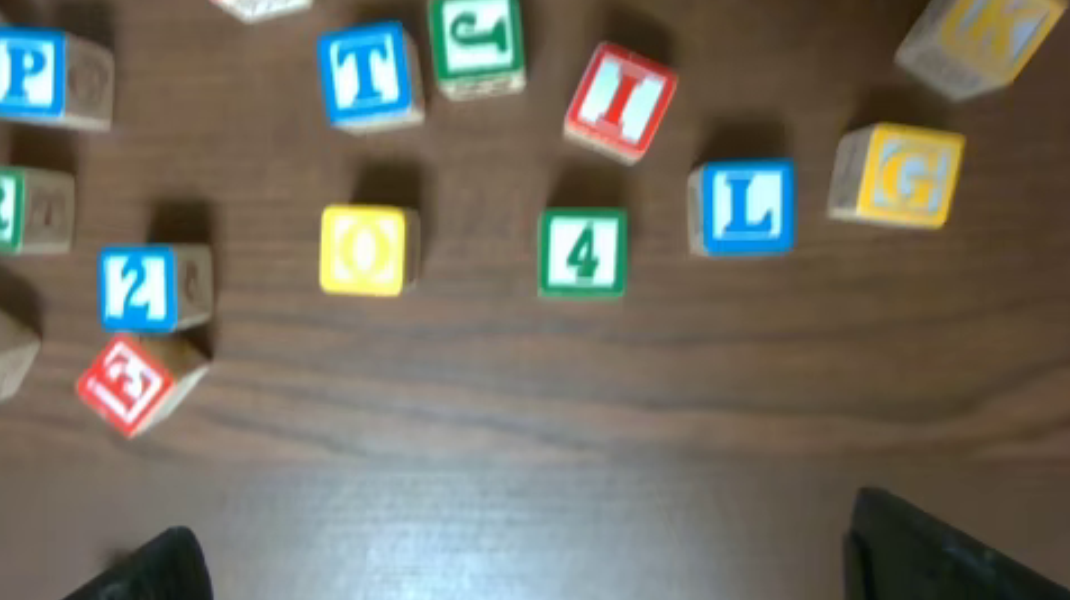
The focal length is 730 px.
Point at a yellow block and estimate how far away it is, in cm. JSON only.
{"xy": [363, 228], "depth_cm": 26.0}
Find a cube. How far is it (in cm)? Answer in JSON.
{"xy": [992, 14], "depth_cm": 23.7}
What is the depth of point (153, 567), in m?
0.08
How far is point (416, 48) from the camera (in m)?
0.28
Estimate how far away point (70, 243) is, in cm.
30.1
